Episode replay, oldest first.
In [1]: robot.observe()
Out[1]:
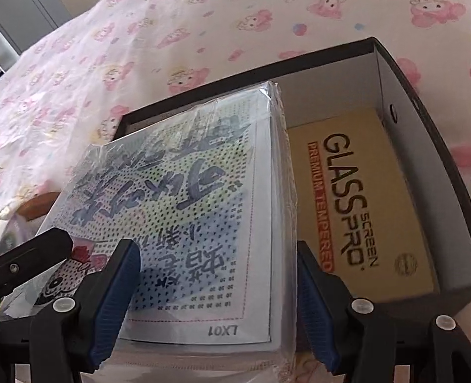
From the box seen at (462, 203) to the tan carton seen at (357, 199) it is 11.6 cm.
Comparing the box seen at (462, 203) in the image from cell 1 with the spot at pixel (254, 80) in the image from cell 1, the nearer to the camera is the box seen at (462, 203) in the image from cell 1.
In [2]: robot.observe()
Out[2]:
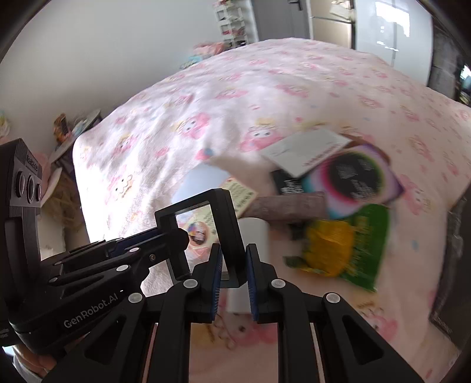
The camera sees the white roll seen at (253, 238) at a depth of 18.6 cm.
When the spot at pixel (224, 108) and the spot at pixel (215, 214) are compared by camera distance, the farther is the spot at pixel (224, 108).
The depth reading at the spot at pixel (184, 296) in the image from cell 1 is 10.8 cm.
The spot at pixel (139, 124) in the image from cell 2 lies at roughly 45.4 cm from the camera.
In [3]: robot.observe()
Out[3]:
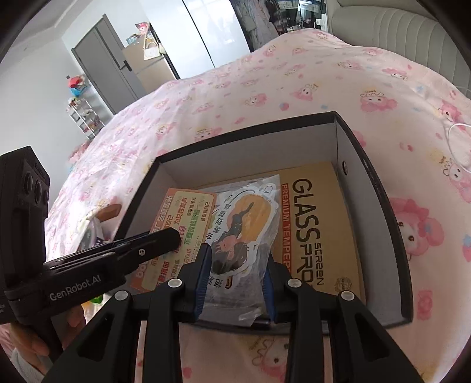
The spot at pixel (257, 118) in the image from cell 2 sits 34.4 cm from the camera.
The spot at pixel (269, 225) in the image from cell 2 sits 21.9 cm from the camera.
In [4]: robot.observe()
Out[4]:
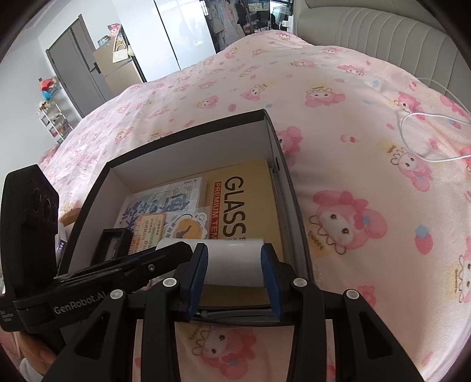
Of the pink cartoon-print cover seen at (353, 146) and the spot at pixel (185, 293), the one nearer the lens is the spot at pixel (185, 293).
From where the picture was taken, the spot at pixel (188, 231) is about 21.5 cm away.
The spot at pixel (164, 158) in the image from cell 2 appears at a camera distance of 31.7 cm.
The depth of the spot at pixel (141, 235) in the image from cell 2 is 13.6 cm.
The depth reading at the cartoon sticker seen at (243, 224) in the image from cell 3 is 13.7 cm.
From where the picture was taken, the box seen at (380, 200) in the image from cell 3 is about 11.4 cm away.
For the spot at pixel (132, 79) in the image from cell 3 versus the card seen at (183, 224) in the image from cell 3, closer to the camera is the card seen at (183, 224) in the image from cell 3.
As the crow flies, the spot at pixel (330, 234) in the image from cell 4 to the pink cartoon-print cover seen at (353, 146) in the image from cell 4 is 13.7 cm.
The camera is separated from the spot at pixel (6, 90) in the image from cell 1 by 93.8 cm.
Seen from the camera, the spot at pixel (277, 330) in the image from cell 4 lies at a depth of 15.7 cm.
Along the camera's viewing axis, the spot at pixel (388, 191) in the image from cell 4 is 15.4 cm out.
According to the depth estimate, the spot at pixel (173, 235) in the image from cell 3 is 13.8 cm from the camera.
